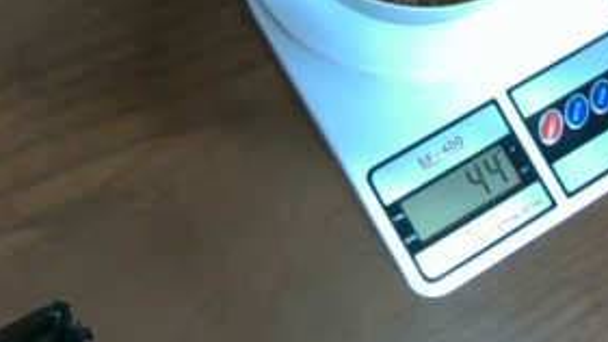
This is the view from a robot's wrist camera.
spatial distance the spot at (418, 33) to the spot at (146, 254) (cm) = 15.2
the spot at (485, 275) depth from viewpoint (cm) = 31.3
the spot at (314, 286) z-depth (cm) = 31.7
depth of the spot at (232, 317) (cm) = 31.7
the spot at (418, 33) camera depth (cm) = 28.8
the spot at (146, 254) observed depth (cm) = 32.4
